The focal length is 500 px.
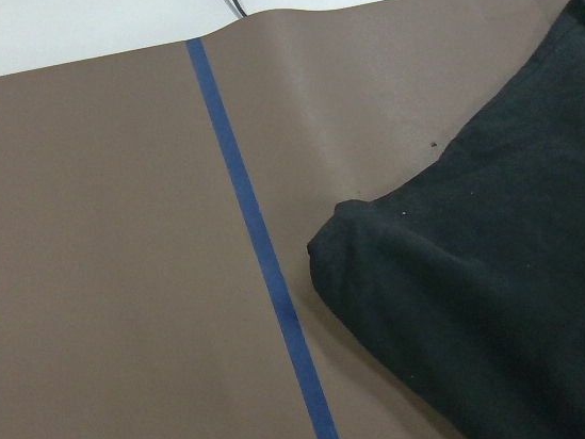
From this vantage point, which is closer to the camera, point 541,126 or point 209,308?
point 209,308

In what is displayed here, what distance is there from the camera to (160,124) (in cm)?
29.3

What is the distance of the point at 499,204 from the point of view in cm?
28.7

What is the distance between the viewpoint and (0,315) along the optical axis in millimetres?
245

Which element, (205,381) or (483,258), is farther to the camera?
(483,258)

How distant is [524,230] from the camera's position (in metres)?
0.281

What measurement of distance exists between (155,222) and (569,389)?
0.763 ft

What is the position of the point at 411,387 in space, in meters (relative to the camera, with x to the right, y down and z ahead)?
(0.059, 0.083, 0.245)

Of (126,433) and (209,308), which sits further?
(209,308)

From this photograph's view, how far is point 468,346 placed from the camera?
256mm

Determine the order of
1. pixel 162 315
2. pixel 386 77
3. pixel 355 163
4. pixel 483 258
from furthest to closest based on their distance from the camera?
1. pixel 386 77
2. pixel 355 163
3. pixel 483 258
4. pixel 162 315

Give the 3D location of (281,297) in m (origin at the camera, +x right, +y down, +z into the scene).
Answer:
(-0.006, 0.041, 0.261)

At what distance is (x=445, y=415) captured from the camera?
24.2 centimetres

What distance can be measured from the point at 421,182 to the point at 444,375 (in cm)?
10.8

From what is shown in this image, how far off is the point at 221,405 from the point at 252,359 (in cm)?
2.6

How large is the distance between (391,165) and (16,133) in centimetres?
21.8

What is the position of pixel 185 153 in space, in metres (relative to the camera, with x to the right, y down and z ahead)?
(-0.062, -0.038, 0.288)

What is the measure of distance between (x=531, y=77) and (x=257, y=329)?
0.241 metres

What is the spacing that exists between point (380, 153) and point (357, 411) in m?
0.147

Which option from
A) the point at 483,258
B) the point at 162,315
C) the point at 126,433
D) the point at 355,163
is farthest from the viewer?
the point at 355,163

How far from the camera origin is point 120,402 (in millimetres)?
236

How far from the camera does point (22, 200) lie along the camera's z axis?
26.9cm

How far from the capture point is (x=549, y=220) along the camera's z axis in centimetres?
28.5
